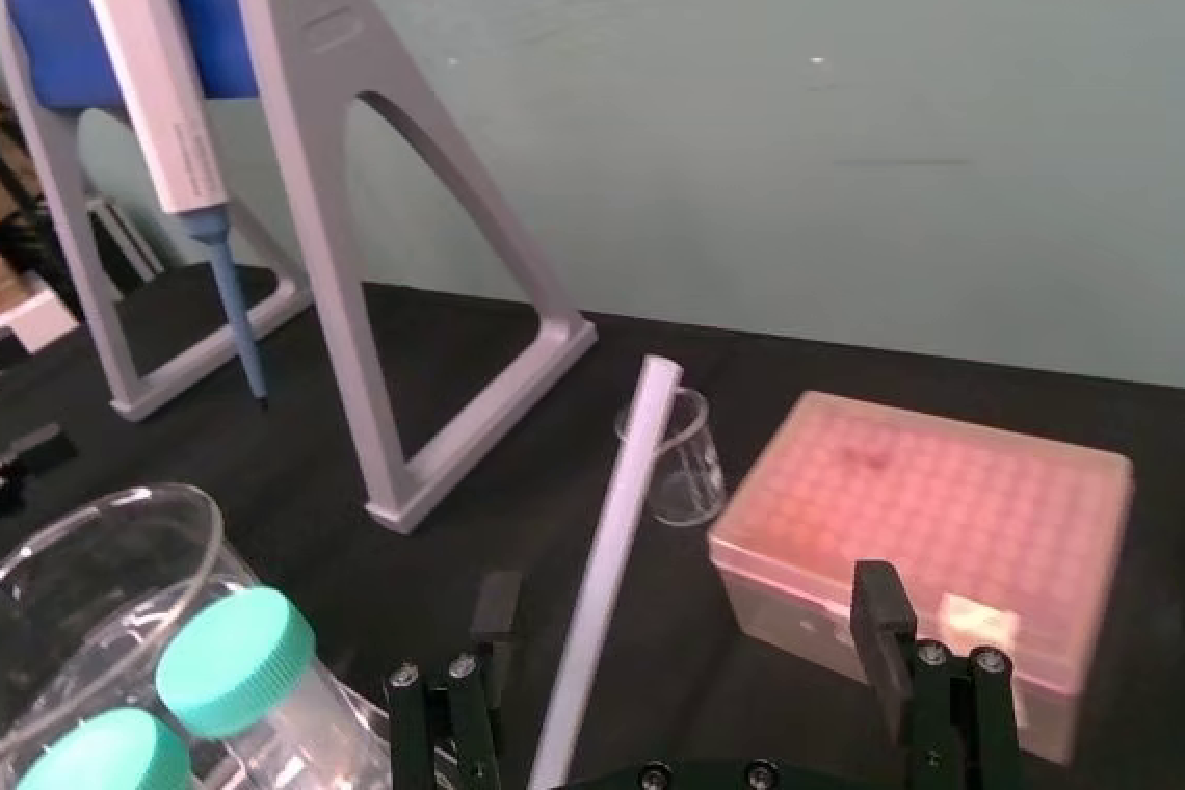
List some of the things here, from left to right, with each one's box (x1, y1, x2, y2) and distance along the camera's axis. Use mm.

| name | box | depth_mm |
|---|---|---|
| black plastic part | [10, 424, 77, 474] | 348 |
| clear tube with teal cap | [156, 588, 391, 790] | 188 |
| white plastic rod | [528, 356, 682, 790] | 166 |
| clear glass beaker | [615, 387, 726, 526] | 346 |
| pink pipette tip box | [709, 393, 1133, 763] | 250 |
| black plastic part | [850, 561, 917, 744] | 147 |

